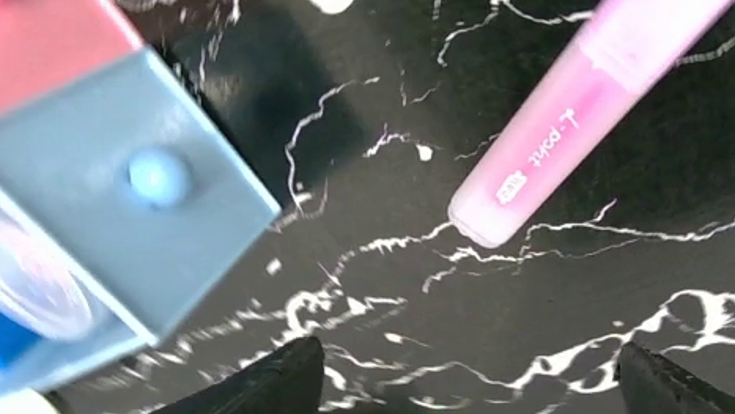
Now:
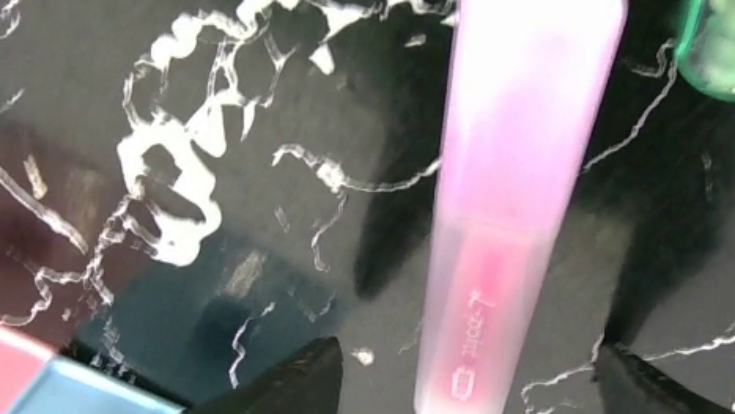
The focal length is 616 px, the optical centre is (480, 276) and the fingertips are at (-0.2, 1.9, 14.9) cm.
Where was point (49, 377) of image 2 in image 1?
[137, 63]
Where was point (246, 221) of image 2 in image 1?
out of view
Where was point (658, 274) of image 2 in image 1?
[679, 165]
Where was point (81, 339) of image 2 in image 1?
[175, 44]
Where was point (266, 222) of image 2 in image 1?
[422, 6]
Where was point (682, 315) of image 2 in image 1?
[677, 205]
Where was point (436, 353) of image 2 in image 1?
[507, 151]
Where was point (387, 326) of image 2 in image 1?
[460, 133]
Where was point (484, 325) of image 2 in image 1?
[560, 141]
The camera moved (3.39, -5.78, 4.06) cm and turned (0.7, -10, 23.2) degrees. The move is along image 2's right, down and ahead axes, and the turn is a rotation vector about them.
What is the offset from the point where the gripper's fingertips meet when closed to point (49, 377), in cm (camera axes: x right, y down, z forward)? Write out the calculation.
Match in image 1: (137, 63)
Lens distortion: small
Corrected for the turn = (137, 63) rotated by (-0.7, 10, -23.2) degrees = (217, 207)
Shift in y = 207 - 377 = -170 px
Pixels from centre = 207 - 276 = -69 px
Depth = (focal length × move down - pixels from centre × move ahead) / shift = (616 × (-5.78) - (-69) × 4.06) / (-170) = (-3560.48 - (-280.14)) / (-170) = -3280.34 / (-170) = 19.3 cm
Right of the camera ≈ -13.7 cm
Down from the camera ≈ 3.2 cm
From the fingertips = (right, down, depth) - fingertips = (-13.7, 3.2, 19.3) - (-0.2, 1.9, 14.9) = (-13.5, 1.3, 4.4) cm
Is that point where the fingertips would close? no
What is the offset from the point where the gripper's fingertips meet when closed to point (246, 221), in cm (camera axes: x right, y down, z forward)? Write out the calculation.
Match in image 1: out of view, so can't triangulate
Depth ≈ 14.3 cm
Right of the camera = (x - centre x) × depth / focal length = (246 - 480) × 14.3 / 616 = -5.4 cm
Down from the camera = (y - centre y) × depth / focal length = (221 - 276) × 14.3 / 616 = -1.3 cm
From the fingertips = (right, down, depth) - fingertips = (-5.4, -1.3, 14.3) - (-0.2, 1.9, 14.9) = (-5.2, -3.2, -0.6) cm
Is that point where the fingertips would close? no
